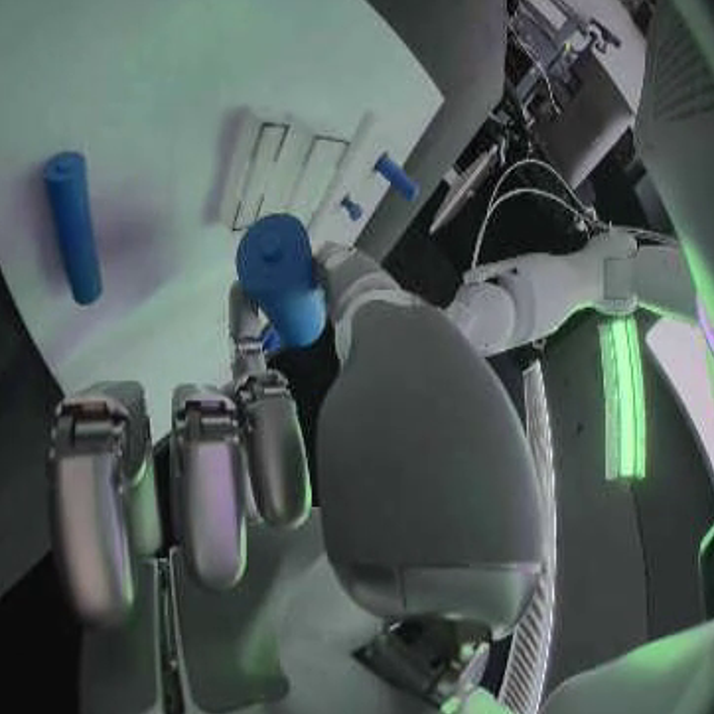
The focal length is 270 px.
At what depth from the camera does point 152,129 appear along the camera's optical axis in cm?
6.5

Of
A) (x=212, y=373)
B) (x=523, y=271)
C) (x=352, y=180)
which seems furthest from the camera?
(x=523, y=271)

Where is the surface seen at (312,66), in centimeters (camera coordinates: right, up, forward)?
(-1.7, 12.1, 10.5)

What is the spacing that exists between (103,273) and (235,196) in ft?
0.256

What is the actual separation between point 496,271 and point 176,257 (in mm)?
428

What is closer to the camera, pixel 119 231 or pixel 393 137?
pixel 119 231

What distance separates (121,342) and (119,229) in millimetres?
69

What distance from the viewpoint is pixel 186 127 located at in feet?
0.252

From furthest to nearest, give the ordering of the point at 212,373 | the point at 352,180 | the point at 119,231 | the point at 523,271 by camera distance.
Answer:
1. the point at 523,271
2. the point at 212,373
3. the point at 352,180
4. the point at 119,231

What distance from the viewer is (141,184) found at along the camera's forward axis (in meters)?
0.075

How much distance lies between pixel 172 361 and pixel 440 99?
0.367 metres

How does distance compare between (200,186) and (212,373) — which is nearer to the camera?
(200,186)

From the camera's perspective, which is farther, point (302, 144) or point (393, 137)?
point (393, 137)

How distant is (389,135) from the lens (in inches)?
8.96

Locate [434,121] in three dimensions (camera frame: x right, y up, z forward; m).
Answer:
(0.115, 0.249, 0.301)

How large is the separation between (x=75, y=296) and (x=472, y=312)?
0.409m

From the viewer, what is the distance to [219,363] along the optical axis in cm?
28.1

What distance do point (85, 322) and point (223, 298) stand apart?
4.54 inches

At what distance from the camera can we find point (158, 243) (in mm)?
103

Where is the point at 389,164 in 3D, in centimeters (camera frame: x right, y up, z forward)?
(3.6, 14.7, 23.2)

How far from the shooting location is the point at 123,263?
0.089 m

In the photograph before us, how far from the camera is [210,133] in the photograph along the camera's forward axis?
0.089 m

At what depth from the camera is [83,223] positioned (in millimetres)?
51
